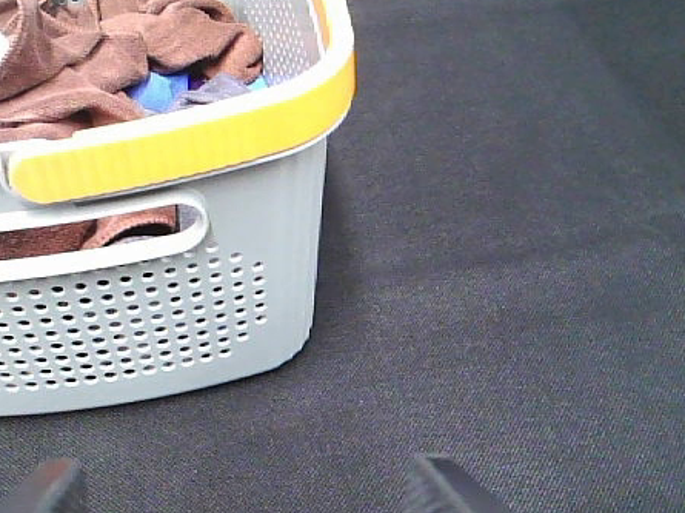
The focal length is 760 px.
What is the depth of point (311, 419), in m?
0.413
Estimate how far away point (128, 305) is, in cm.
35.2
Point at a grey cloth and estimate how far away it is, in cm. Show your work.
Pixel: (223, 85)
Edge pixels: (174, 100), (241, 81)
Apparent size = √((241 - 174)² + (100 - 81)²) = 70 px
Actual size ≈ 4.8 cm
Distance from the camera = focal length · actual size / apparent size = 760 · 4.8 / 70 = 52.1 cm
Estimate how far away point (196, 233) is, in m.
0.322
